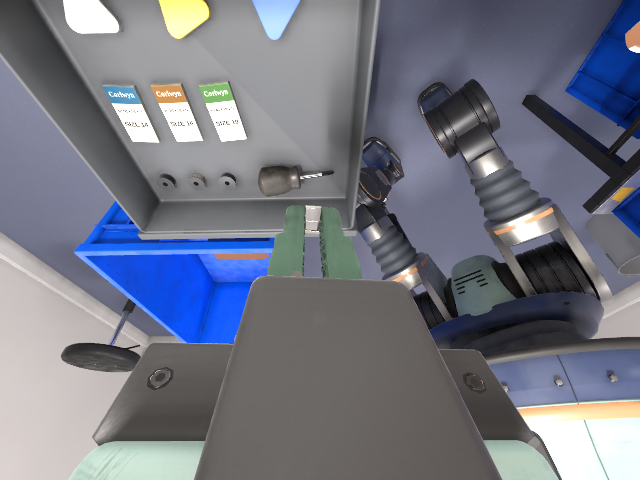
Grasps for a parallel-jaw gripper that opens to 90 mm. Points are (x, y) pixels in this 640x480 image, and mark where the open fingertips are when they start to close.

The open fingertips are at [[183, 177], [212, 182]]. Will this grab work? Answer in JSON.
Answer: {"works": true}

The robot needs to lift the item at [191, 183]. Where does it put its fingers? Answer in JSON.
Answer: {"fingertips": [[183, 179], [212, 181]]}

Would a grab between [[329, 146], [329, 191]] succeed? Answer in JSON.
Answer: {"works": false, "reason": "off_balance"}

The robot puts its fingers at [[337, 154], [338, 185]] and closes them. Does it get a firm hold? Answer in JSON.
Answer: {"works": false, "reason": "slips"}

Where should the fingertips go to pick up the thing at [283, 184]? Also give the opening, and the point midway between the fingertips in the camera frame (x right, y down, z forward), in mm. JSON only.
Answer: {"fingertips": [[256, 177], [326, 162]], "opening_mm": 90, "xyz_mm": [-36, -86, 320]}

